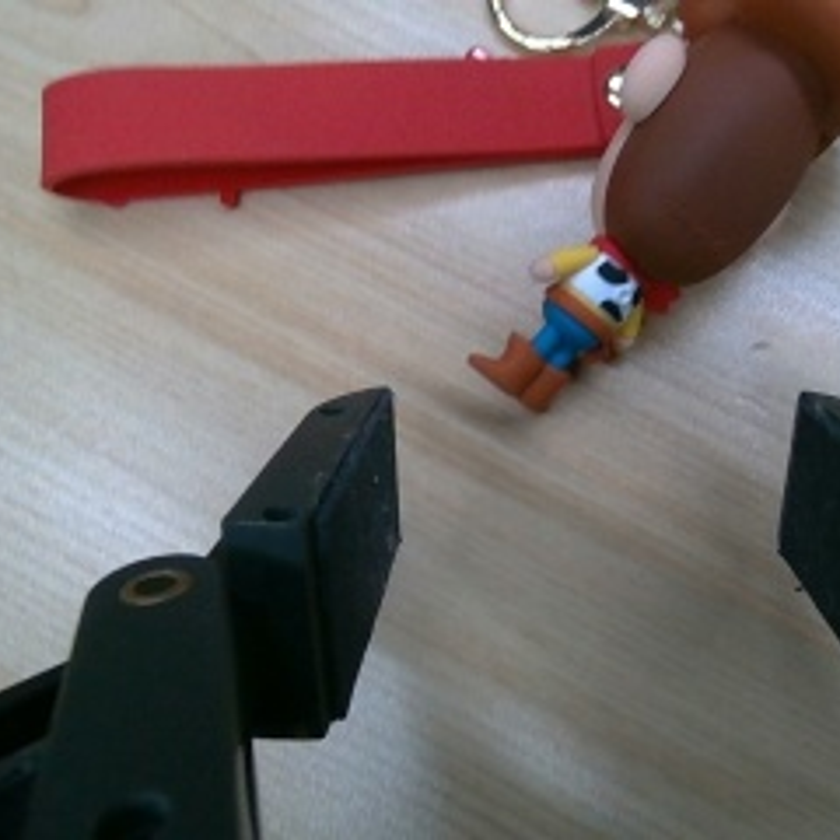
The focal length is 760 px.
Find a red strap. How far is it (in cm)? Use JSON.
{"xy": [152, 131], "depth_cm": 11.7}
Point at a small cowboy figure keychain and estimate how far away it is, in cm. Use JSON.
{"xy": [740, 96], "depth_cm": 9.7}
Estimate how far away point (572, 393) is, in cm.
12.1
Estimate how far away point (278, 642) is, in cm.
7.0
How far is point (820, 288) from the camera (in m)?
0.122
